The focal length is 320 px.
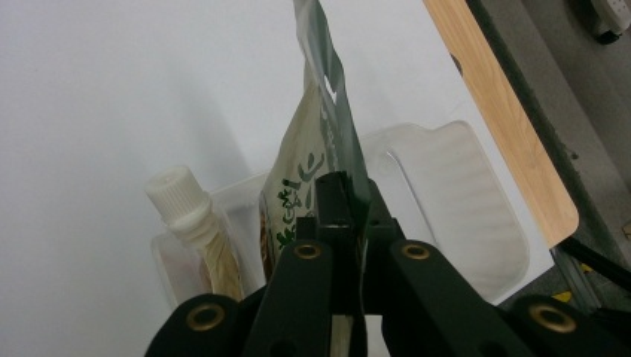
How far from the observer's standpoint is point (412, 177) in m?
0.321

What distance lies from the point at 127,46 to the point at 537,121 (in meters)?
1.390

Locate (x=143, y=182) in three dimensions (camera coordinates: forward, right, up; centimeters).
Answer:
(26.3, -14.0, -0.3)

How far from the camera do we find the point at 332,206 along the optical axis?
8.9 cm

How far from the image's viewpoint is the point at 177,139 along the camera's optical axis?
27.7 cm

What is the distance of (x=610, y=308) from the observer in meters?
1.124

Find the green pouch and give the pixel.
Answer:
(320, 171)

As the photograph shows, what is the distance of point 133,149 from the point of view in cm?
26.6

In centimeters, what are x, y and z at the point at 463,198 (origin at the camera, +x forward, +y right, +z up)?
(27.5, 12.7, -1.7)

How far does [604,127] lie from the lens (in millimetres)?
1305

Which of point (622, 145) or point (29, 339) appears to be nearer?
point (29, 339)

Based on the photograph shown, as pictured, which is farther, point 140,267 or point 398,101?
point 398,101

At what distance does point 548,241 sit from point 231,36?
0.426 meters

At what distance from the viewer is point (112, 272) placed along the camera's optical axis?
9.56 inches

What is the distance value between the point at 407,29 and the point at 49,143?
0.364 meters

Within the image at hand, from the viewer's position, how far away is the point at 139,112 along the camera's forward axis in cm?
27.4

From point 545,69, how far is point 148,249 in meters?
1.567

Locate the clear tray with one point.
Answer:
(454,216)

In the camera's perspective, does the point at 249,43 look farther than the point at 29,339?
Yes
